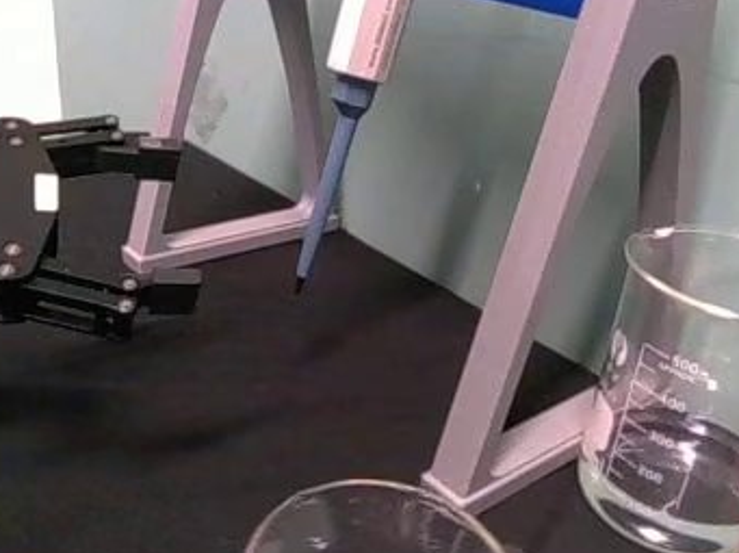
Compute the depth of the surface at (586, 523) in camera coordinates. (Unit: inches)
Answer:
Roughly 14.8 inches
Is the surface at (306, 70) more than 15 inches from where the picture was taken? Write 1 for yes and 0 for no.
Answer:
1
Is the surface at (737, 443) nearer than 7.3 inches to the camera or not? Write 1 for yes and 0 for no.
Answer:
0
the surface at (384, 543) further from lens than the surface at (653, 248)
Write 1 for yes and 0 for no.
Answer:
0
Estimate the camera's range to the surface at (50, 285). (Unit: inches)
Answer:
Roughly 11.7 inches
